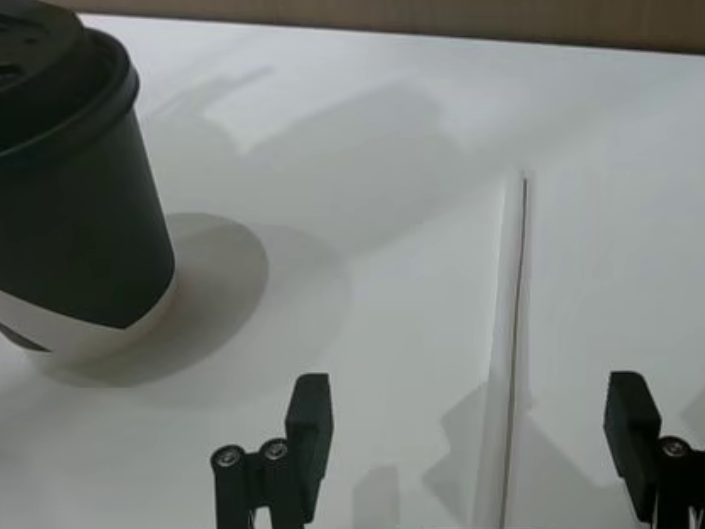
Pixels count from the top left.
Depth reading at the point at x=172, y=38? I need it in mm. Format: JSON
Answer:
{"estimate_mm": 453}
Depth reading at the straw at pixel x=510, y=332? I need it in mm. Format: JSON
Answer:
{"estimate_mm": 240}
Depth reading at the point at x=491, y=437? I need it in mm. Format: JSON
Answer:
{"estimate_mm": 212}
